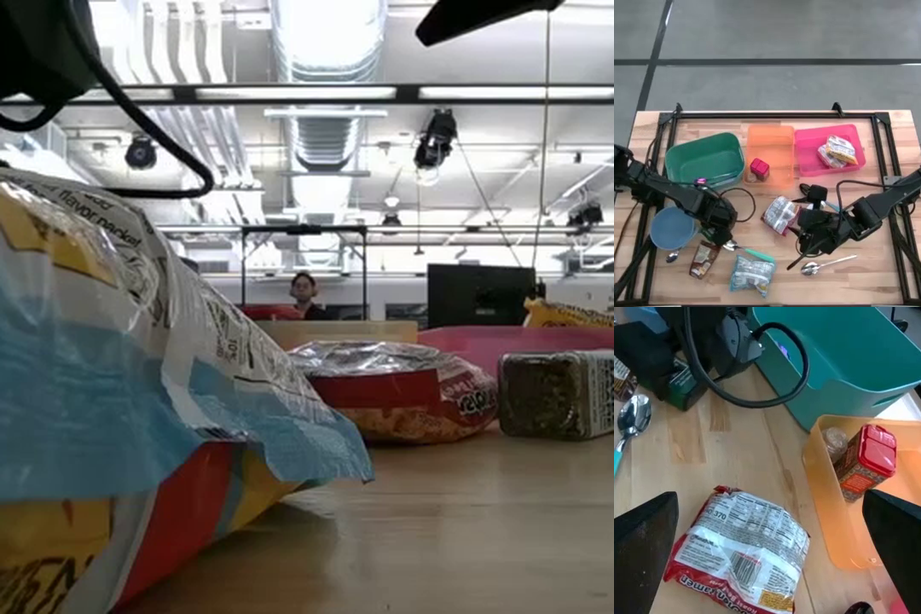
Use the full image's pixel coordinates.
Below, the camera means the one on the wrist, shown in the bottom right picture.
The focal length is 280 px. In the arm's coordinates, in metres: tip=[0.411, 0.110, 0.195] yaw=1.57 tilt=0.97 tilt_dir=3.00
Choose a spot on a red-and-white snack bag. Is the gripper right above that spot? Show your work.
Red-and-white snack bag: at (740, 546)
Going straight down, the gripper lands at: (724, 586)
Gap right in the picture ≈ 0.012 m
Gap up in the picture ≈ 0.035 m
Picture right, in the arm's axes = (cos(yaw), sin(yaw)) = (cos(1.57), sin(1.57)) = (0.001, 1.000)
Picture up, in the arm's axes = (-sin(yaw), cos(yaw)) = (-1.000, 0.001)
Move = gap right × picture right + gap up × picture up = 0.012 × (0.001, 1.000) + 0.035 × (-1.000, 0.001) = (-0.035, 0.012) m
Goal = tip + move = (0.411, 0.110) + (-0.035, 0.012) = (0.376, 0.122) m
Length of the move = √((-0.035)² + 0.012²) = 0.037 m
Lined up (within 0.02 m)? 0.037 ≥ 0.02, so no
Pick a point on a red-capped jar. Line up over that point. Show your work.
Red-capped jar: at (864, 460)
Going straight down, the gripper lands at: (724, 586)
Gap right in the picture ≈ 0.145 m
Gap up in the picture ≈ 0.127 m
Picture right, in the arm's axes = (cos(yaw), sin(yaw)) = (cos(1.57), sin(1.57)) = (0.001, 1.000)
Picture up, in the arm's axes = (-sin(yaw), cos(yaw)) = (-1.000, 0.001)
Move = gap right × picture right + gap up × picture up = 0.145 × (0.001, 1.000) + 0.127 × (-1.000, 0.001) = (-0.127, 0.145) m
Goal = tip + move = (0.411, 0.110) + (-0.127, 0.145) = (0.284, 0.255) m
Length of the move = √((-0.127)² + 0.145²) = 0.193 m
Lined up already (within 0.02 m)? 0.193 ≥ 0.02, so no
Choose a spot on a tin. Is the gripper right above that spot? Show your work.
Tin: at (682, 385)
Going straight down, the gripper lands at: (724, 586)
Gap right in the picture ≈ -0.070 m
Gap up in the picture ≈ 0.240 m
Picture right, in the arm's axes = (cos(yaw), sin(yaw)) = (cos(1.57), sin(1.57)) = (0.001, 1.000)
Picture up, in the arm's axes = (-sin(yaw), cos(yaw)) = (-1.000, 0.001)
Move = gap right × picture right + gap up × picture up = -0.070 × (0.001, 1.000) + 0.240 × (-1.000, 0.001) = (-0.240, -0.070) m
Goal = tip + move = (0.411, 0.110) + (-0.240, -0.070) = (0.171, 0.040) m
Length of the move = √((-0.240)² + (-0.070)²) = 0.250 m
Lined up (within 0.02 m)? 0.250 ≥ 0.02, so no
